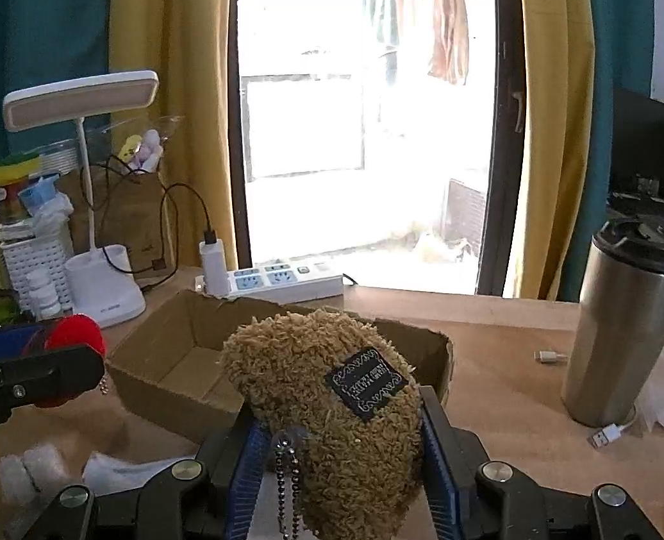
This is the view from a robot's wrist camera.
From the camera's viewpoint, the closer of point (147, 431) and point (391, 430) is point (391, 430).
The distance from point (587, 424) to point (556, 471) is 6.3 centimeters.
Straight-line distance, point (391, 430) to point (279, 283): 40.3 centimeters.
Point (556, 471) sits 23.5 centimeters from the camera.
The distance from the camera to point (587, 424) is 26.8 centimeters.
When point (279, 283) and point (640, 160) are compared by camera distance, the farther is point (640, 160).
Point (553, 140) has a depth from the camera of 78.5 centimeters.
